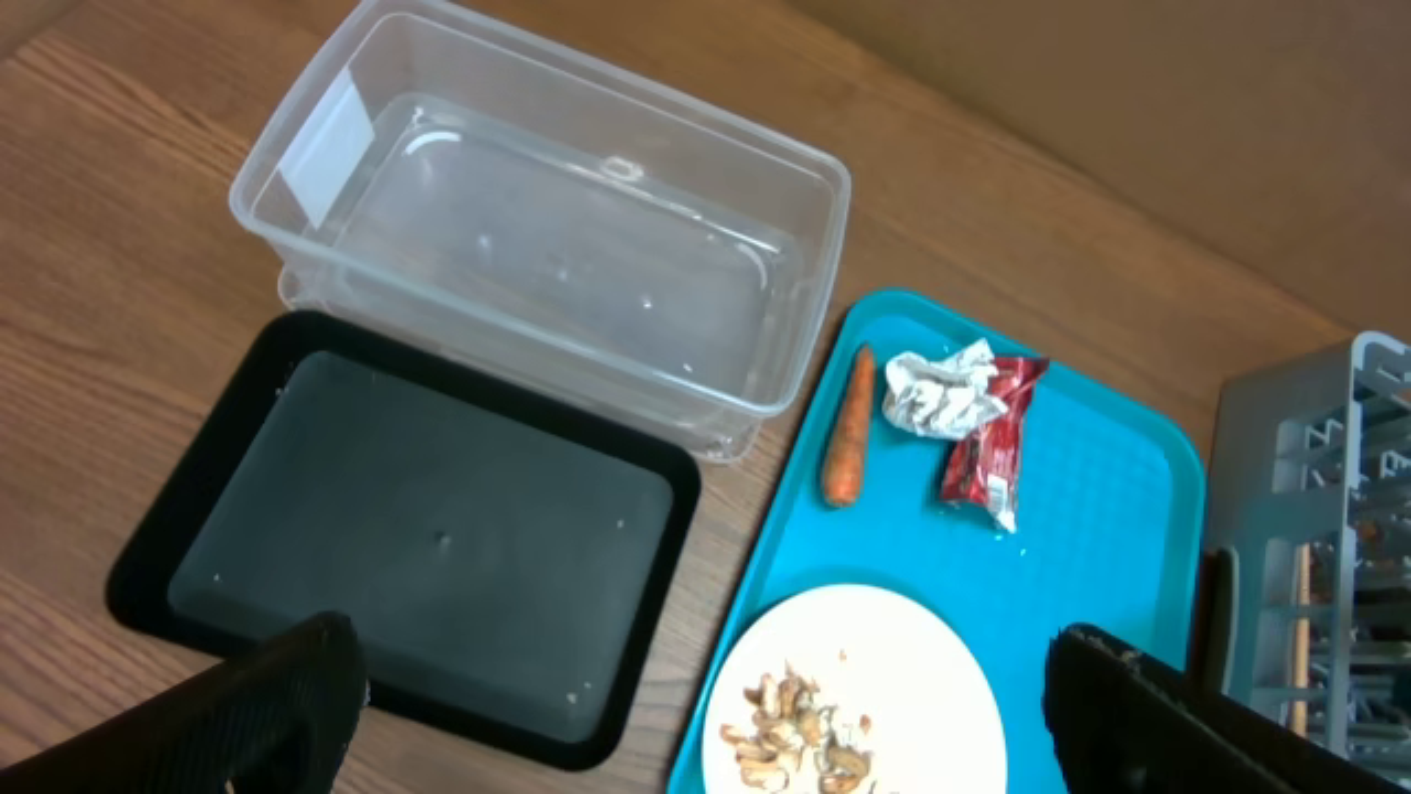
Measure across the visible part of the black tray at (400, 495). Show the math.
True span ~ 27.4 cm
Edge pixels: (184, 457), (658, 612)
Apparent span = sqrt((658 - 184)**2 + (612 - 457)**2) = 499 px
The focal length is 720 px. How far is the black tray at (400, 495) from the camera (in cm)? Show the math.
Depth = focal length * true span / apparent span = 720 * 27.4 / 499 = 39.5 cm
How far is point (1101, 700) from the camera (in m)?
0.083
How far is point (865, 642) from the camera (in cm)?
45.4
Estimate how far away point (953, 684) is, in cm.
45.0
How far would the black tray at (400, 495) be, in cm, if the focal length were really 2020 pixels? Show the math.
Depth = focal length * true span / apparent span = 2020 * 27.4 / 499 = 110.9 cm
